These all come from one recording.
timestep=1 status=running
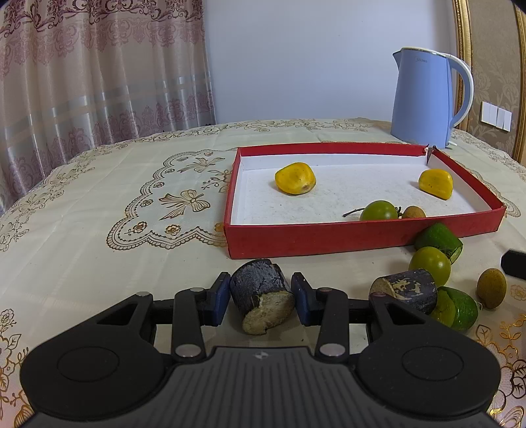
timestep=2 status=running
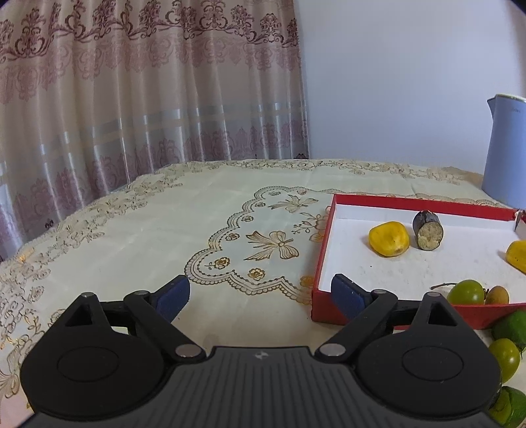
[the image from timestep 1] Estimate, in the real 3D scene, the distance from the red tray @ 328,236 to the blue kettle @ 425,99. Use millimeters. 467
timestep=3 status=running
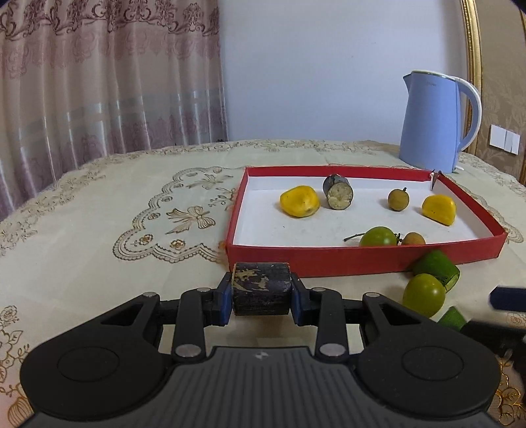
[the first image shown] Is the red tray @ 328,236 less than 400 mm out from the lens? yes
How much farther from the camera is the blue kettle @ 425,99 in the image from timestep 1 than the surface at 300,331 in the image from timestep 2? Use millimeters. 233
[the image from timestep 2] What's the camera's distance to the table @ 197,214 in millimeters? 383
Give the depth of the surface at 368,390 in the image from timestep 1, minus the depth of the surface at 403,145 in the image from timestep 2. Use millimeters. -978
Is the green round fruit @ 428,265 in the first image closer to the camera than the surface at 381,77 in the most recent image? yes
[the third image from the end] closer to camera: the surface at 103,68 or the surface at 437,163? surface at 437,163
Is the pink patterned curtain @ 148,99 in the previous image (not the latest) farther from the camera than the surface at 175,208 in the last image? yes
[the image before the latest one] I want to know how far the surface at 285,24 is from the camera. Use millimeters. 1057
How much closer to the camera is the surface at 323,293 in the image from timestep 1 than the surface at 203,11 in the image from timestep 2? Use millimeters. 640
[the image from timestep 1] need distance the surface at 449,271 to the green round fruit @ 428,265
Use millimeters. 21
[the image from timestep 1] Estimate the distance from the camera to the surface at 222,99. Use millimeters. 1253
